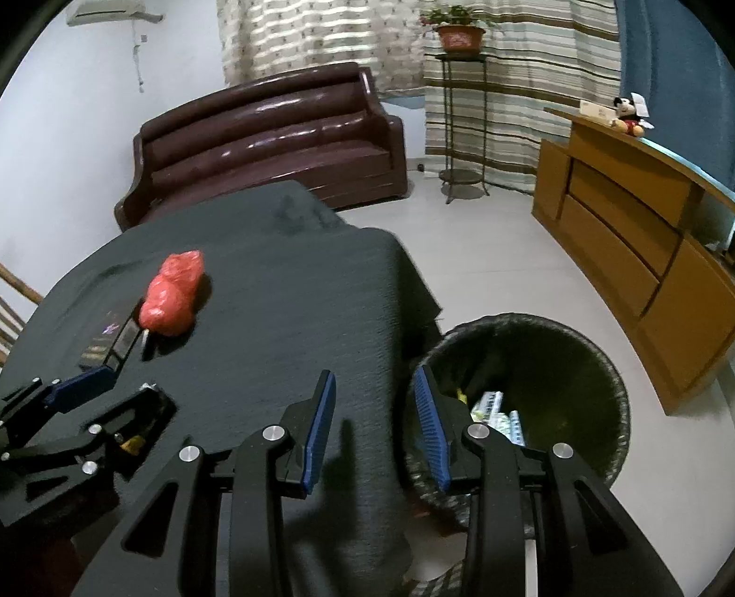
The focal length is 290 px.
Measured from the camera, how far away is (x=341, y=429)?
0.134 metres

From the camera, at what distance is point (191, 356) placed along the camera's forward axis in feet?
0.597

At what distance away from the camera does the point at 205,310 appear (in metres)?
0.218

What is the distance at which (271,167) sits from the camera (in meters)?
1.562

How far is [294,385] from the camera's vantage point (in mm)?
156

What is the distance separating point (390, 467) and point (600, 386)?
0.255 m

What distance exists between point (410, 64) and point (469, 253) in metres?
1.525

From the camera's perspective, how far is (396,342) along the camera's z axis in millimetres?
182

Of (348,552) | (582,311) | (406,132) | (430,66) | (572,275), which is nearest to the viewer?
(348,552)

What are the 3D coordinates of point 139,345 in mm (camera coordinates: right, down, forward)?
(-205, 40, 196)

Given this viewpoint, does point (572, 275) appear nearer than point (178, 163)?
Yes

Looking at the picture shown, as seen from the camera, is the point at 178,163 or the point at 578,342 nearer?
the point at 578,342

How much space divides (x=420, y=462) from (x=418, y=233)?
51.39 inches

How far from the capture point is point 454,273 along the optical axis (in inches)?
45.48

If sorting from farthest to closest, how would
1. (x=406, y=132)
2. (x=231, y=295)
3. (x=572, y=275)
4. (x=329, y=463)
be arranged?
(x=406, y=132) → (x=572, y=275) → (x=231, y=295) → (x=329, y=463)

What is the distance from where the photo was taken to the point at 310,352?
17.3 cm

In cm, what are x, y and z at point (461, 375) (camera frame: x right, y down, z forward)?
(11.5, 9.5, 33.2)

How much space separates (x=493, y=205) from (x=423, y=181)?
579 millimetres

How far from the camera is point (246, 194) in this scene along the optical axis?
0.481 m

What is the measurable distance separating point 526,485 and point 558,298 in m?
1.151

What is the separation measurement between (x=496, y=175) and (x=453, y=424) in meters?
2.046

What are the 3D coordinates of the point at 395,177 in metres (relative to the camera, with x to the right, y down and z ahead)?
(0.166, -0.728, 1.631)

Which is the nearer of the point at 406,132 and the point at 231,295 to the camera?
the point at 231,295
